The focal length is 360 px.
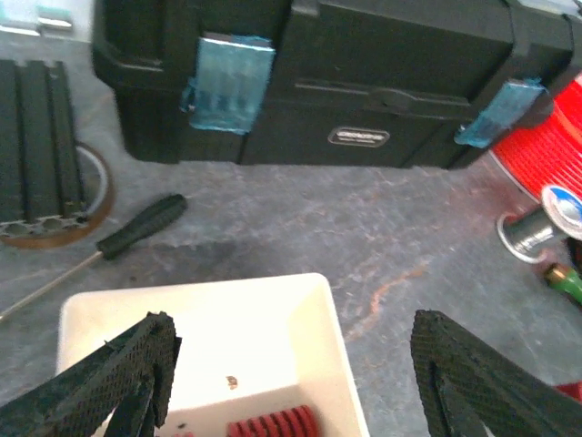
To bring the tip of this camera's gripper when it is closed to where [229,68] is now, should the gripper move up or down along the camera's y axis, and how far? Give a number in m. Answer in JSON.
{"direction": "up", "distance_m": 0.133}

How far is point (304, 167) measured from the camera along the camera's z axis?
1.229 feet

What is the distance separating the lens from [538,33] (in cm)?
28.2

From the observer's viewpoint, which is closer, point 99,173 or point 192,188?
point 99,173

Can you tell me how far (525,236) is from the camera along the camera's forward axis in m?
0.40

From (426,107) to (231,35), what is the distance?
0.580 feet

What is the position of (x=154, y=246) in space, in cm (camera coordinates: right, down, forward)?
(-11.3, 1.9, 28.1)

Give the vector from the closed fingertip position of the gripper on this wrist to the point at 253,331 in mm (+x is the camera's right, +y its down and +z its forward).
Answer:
(-33, 48, 170)

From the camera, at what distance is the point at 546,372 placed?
1.087 ft

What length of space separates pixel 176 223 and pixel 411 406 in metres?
0.24

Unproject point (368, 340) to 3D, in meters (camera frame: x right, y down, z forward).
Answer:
(0.060, 0.098, 0.295)

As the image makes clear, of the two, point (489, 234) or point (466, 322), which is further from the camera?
point (489, 234)

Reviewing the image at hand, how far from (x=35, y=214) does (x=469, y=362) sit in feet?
0.88

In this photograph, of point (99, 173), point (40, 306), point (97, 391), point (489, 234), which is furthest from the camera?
point (489, 234)

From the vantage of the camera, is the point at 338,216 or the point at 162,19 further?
the point at 338,216

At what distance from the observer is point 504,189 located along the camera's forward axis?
46.3cm

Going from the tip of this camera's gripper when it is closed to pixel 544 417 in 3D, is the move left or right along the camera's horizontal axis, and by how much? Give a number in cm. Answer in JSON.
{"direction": "right", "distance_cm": 3.6}

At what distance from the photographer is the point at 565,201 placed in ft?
1.24

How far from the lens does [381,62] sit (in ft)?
0.85

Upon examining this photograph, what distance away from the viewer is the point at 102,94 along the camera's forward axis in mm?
340

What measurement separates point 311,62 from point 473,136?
202 mm

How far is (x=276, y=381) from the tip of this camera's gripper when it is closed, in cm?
17.9

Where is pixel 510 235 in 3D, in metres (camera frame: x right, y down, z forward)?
(0.249, 0.015, 0.408)

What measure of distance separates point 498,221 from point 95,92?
0.46m

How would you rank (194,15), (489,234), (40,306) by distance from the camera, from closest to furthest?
(194,15)
(40,306)
(489,234)

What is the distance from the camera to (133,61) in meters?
0.21

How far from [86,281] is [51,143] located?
0.11m
